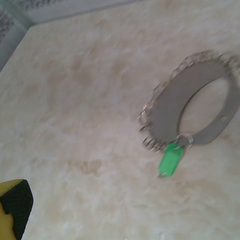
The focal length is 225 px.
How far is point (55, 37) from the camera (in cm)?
68.1
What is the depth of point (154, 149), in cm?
34.3
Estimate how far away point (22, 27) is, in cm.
83.2
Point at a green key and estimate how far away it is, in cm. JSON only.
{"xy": [170, 161], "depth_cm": 31.4}
